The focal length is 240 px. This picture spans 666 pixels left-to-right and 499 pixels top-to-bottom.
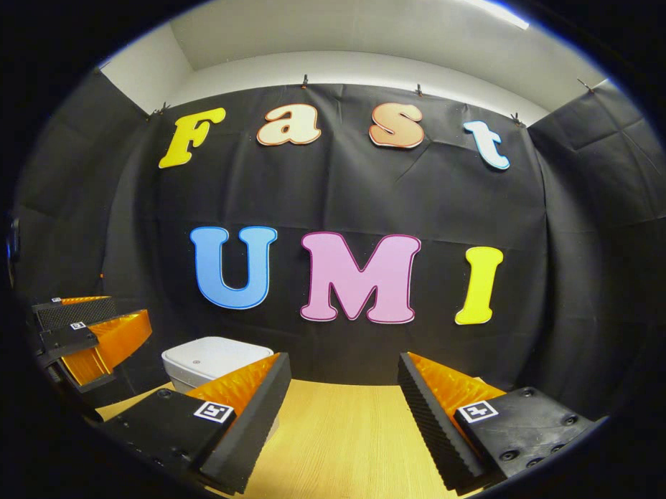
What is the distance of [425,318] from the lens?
79.5cm

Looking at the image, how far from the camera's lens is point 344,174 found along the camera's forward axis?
820 mm

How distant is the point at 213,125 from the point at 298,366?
4.321 ft

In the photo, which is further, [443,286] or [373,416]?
[443,286]

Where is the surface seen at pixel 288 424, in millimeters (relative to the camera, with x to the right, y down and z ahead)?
(-149, 633, 511)

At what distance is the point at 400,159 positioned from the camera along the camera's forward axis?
0.807 m

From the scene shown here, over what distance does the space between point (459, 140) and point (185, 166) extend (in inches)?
49.42

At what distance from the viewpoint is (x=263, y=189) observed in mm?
830

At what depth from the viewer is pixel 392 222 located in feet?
2.649

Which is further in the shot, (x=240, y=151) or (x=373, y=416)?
(x=240, y=151)

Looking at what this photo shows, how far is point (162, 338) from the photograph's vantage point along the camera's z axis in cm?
82.5

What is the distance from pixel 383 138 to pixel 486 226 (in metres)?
0.587

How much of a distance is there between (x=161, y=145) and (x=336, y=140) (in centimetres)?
97.7

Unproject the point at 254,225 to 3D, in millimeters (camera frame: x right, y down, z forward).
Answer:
(-300, -105, 833)

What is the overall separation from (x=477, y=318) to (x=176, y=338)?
1405 mm

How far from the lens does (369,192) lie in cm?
81.5

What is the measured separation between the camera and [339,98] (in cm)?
82.1

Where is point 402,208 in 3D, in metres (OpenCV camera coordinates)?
(0.255, -0.174, 0.805)

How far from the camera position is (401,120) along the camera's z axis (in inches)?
31.94

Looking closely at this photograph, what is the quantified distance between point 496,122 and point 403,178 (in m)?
0.732
